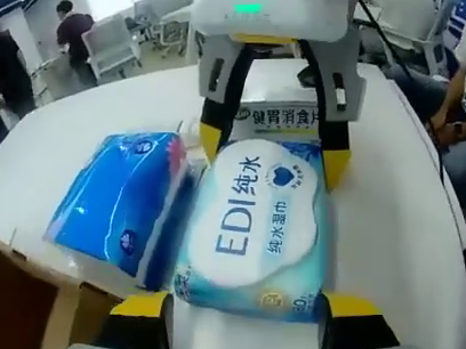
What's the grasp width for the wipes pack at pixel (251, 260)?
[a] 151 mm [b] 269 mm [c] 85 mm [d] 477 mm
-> c
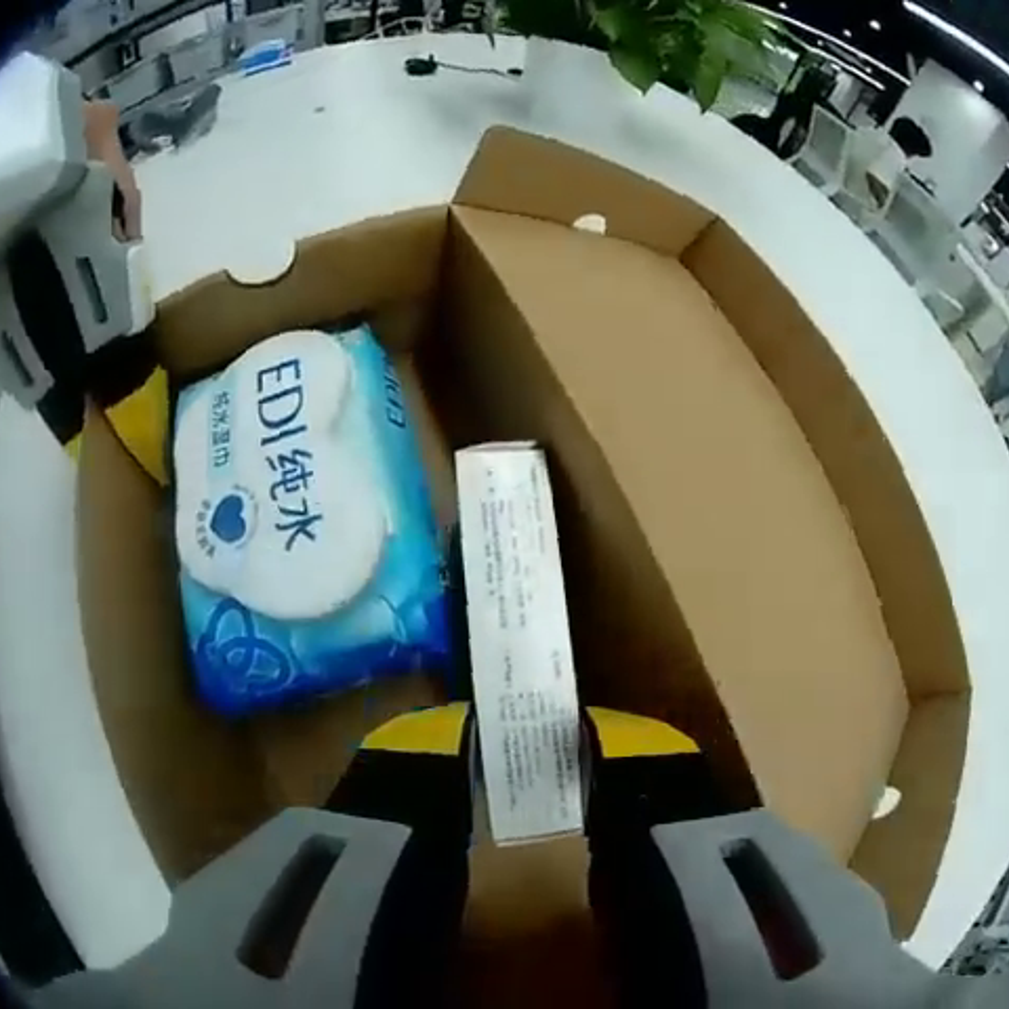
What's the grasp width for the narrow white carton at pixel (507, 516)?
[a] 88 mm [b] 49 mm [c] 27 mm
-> c
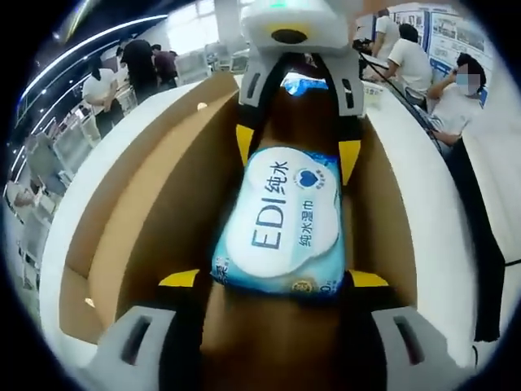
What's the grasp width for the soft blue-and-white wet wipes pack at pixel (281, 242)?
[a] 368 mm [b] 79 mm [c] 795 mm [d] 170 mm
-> b
